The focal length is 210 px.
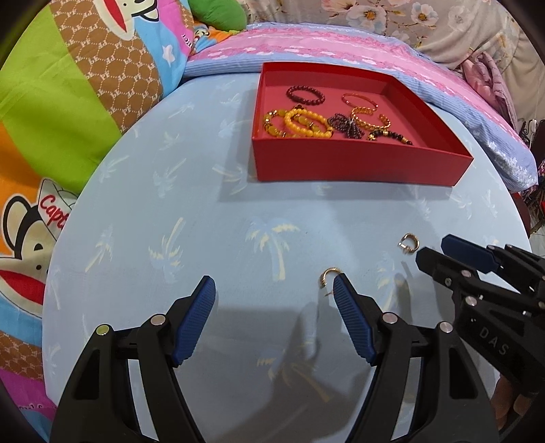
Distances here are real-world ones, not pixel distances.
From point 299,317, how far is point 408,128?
0.301 meters

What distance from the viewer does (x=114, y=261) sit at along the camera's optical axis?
150 millimetres

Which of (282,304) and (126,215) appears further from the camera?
(126,215)

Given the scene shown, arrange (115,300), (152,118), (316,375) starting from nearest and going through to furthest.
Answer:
(316,375), (115,300), (152,118)

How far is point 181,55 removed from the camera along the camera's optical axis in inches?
13.30

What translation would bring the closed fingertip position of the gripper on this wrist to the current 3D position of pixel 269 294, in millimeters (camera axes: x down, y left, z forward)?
(16, 2, 7)

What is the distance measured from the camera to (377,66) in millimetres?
348

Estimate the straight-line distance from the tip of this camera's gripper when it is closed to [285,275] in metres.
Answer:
0.018

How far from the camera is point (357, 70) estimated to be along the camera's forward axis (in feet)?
0.894

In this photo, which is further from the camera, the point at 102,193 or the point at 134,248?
the point at 102,193

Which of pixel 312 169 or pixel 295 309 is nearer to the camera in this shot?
pixel 295 309

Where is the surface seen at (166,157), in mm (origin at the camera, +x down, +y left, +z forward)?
(-75, 126, 218)

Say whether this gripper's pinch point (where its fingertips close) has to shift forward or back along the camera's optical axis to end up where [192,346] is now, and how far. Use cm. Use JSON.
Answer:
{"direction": "back", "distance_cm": 5.8}

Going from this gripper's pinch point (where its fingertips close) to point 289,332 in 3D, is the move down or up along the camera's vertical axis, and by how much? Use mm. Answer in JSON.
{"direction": "down", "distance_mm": 38}

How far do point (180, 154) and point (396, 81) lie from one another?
370 mm

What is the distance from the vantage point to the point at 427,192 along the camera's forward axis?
181 mm

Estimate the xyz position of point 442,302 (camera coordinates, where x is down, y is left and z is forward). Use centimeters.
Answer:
(6.8, -14.2, 12.1)

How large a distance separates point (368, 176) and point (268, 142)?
10.0 cm

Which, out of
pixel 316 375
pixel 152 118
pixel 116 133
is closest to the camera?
pixel 316 375

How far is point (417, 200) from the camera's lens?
0.176 metres

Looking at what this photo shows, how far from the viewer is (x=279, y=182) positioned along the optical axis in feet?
0.626

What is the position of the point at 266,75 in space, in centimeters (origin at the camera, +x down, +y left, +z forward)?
(-24.6, 1.0, 29.3)

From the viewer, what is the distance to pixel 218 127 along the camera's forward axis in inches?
9.76

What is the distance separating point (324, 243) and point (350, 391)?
113 millimetres

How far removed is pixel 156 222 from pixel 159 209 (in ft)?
0.045

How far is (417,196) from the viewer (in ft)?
0.588

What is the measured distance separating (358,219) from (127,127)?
1.158 ft
